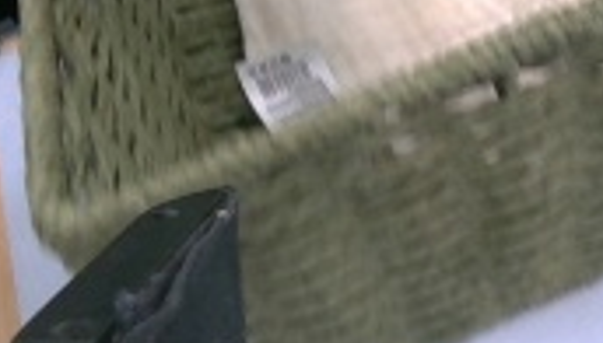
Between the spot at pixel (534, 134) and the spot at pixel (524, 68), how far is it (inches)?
0.9
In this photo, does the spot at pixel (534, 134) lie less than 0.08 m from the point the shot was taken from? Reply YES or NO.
NO.
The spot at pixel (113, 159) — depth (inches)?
7.1
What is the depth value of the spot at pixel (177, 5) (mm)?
348
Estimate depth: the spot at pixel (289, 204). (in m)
0.150
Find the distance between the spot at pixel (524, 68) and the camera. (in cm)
13.9
